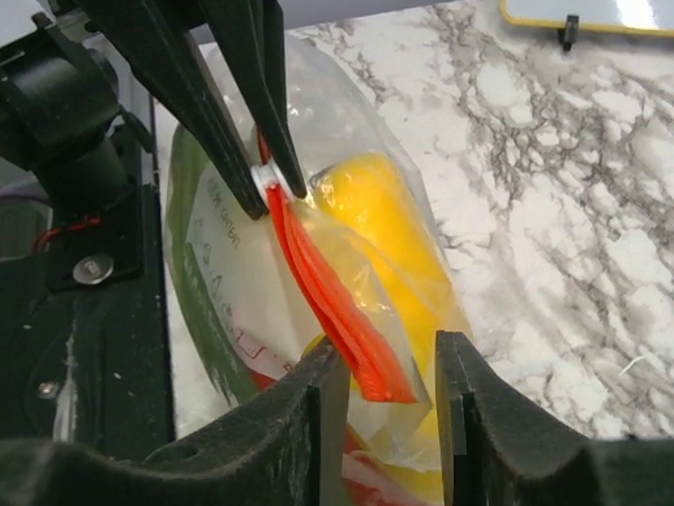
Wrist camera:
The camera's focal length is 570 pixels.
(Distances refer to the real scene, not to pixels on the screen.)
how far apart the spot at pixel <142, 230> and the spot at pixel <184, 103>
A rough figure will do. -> About 0.34 meters
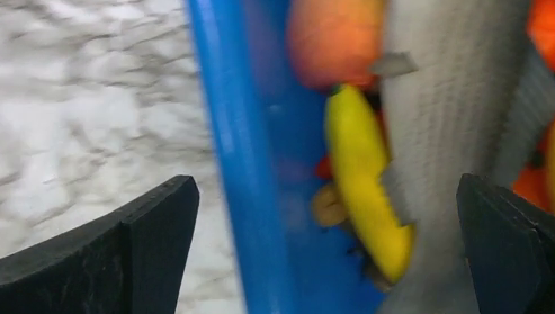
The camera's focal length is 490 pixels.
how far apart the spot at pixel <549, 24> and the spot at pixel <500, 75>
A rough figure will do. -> About 0.04 meters
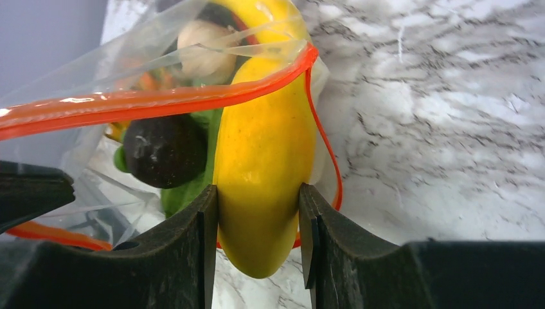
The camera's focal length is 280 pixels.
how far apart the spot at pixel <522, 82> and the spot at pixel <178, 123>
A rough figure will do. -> About 0.22 meters
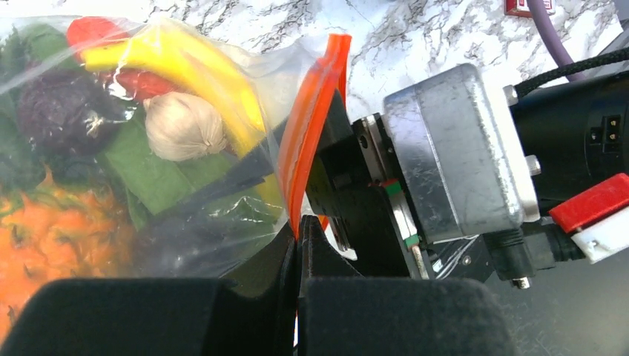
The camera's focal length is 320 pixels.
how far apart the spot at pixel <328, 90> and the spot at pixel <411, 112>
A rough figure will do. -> About 0.03 meters
